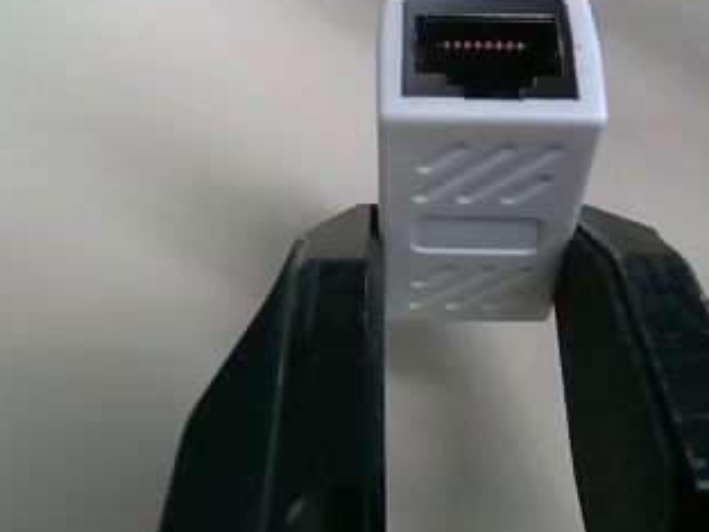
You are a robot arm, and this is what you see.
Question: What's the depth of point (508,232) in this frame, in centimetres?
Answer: 9.0 cm

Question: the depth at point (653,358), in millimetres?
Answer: 69 mm

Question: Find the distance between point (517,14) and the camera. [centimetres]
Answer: 8.5 cm

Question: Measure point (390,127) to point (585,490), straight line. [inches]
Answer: 1.5 in

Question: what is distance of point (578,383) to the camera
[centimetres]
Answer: 8.7 cm

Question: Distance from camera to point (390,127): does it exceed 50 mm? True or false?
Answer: True

